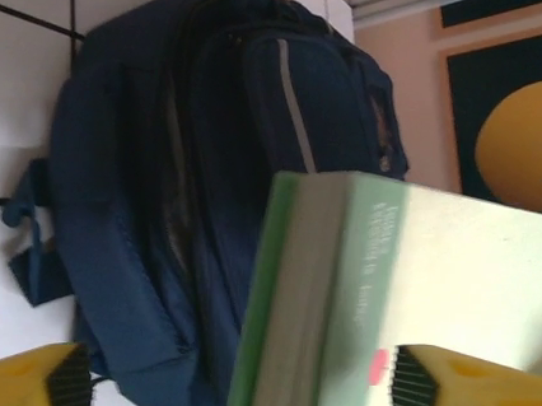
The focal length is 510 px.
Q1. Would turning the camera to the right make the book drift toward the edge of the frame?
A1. no

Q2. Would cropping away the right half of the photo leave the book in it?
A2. no

